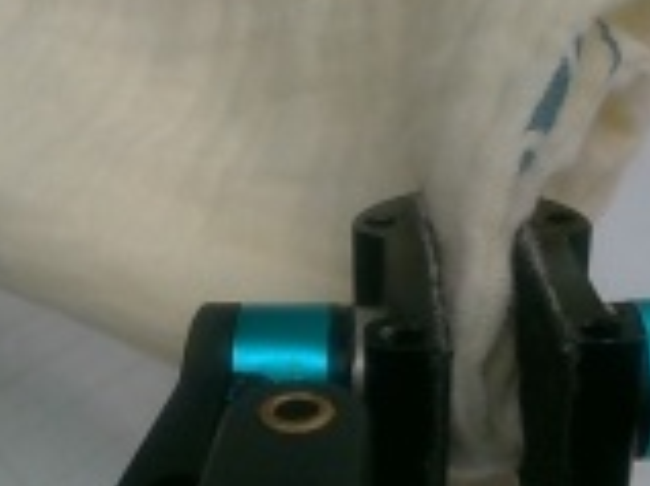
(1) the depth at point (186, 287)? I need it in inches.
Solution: approx. 5.0 inches
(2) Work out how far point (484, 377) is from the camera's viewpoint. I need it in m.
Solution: approx. 0.094 meters
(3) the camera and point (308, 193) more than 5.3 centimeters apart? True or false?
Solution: true
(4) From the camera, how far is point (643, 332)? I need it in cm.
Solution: approx. 7.7 centimeters
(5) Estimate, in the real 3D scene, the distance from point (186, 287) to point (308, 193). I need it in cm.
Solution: approx. 2.2 centimeters
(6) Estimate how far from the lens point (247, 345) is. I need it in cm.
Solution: approx. 8.2 centimeters
